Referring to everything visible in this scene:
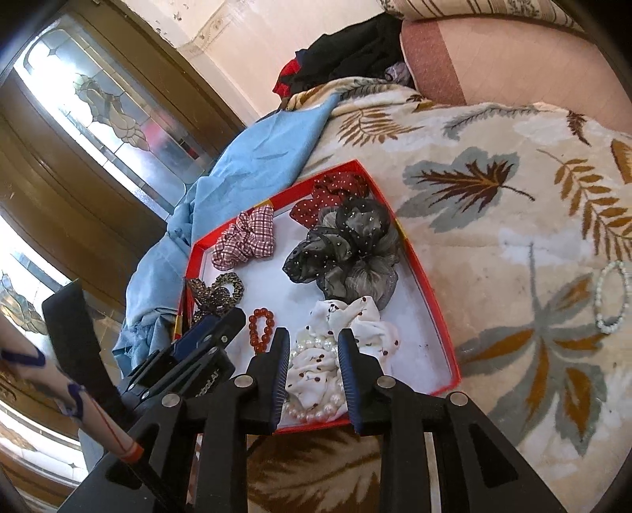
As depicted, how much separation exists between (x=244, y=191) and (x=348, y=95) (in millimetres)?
315

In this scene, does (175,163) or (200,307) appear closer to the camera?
(200,307)

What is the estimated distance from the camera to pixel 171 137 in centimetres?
78.3

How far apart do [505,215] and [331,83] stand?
0.493 meters

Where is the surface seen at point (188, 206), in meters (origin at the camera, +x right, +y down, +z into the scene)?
(-0.326, -0.175, 0.567)

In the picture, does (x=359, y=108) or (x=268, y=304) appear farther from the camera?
(x=359, y=108)

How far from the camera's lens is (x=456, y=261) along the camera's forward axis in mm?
174

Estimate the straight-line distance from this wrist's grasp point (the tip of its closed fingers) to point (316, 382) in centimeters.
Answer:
4.4

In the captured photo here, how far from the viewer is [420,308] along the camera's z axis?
170mm

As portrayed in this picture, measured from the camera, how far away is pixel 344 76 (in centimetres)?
43.5

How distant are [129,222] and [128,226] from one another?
1.6cm

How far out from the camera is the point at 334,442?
145 millimetres

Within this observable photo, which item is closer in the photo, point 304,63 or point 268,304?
point 268,304

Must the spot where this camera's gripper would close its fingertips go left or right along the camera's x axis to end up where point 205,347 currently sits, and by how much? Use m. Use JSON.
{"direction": "left", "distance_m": 0.071}

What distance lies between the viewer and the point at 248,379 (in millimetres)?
78

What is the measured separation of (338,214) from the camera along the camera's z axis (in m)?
0.191

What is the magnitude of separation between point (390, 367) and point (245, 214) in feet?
0.803

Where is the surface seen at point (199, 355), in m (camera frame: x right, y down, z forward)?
(-0.072, 0.054, 0.139)

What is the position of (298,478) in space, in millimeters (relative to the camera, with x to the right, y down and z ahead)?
(-10, 158, 137)

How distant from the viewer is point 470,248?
171mm

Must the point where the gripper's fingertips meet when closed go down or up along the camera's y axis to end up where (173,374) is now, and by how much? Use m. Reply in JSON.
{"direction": "down", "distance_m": 0.027}

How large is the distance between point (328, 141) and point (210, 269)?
0.298m

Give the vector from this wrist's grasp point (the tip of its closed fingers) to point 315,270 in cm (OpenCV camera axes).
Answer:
(0.2, -3.8, 5.1)

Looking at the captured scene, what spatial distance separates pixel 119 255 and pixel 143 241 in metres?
0.122

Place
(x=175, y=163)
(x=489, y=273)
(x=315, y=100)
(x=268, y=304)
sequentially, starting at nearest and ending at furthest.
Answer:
(x=489, y=273) < (x=268, y=304) < (x=315, y=100) < (x=175, y=163)

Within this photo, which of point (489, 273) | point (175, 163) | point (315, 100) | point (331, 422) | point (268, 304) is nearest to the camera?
point (331, 422)

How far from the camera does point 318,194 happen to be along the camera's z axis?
0.840 ft
